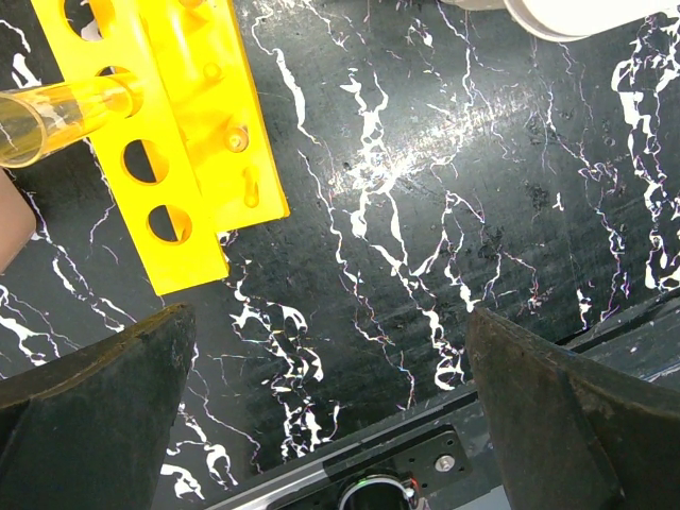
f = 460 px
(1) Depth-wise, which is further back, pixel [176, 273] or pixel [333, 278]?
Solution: pixel [333, 278]
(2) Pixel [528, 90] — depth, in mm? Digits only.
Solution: 322
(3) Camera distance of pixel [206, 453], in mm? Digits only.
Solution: 396
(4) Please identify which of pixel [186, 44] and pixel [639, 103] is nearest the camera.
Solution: pixel [186, 44]
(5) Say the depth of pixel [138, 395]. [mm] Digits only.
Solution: 107
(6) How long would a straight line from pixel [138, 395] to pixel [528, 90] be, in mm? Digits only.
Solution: 317
